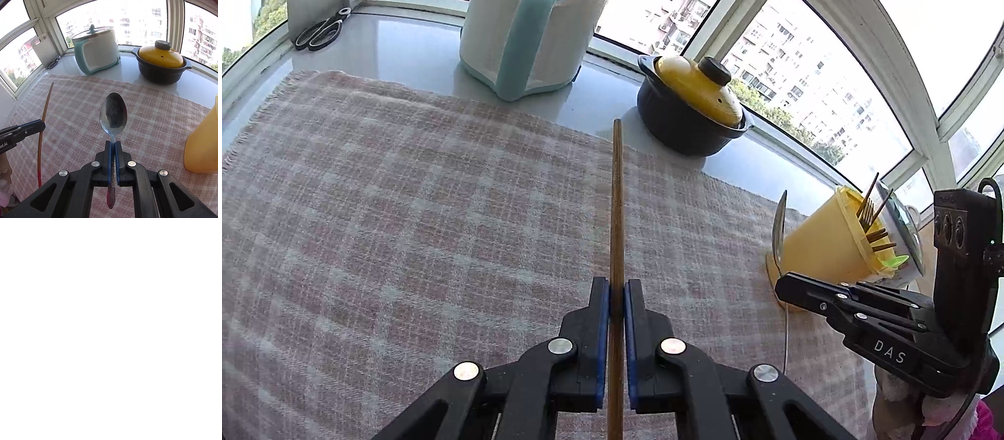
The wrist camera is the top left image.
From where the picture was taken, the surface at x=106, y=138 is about 22.4 cm away.
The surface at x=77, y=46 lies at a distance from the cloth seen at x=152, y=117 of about 30.1 cm.
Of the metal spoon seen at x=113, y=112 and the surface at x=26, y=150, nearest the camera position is the metal spoon seen at x=113, y=112.
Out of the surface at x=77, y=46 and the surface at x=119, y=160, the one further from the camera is the surface at x=77, y=46.
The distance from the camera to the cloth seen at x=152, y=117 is 23.1 cm.
